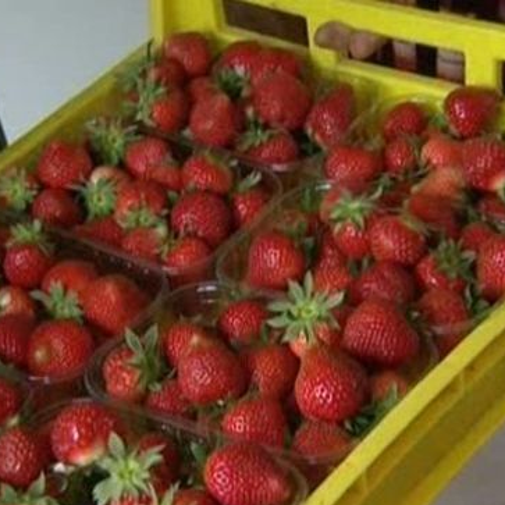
Out of the spot at pixel x=330, y=64 and the spot at pixel x=233, y=457, which one is the farther away?
spot at pixel x=330, y=64

The red strawberry at x=246, y=479 is how far from the plastic tray of strawberries at x=251, y=374 (centimetres)? Just the number.
11

From the camera, how far is the red strawberry at x=246, y=479 (centimetres)? Just the number.
113

How far off is the plastic tray of strawberries at x=251, y=374 from whoever took this picture (centimetres)? Just the number.
123

Let me know the depth of the spot at pixel x=46, y=340. Measure in centimetres. Just the number.
125

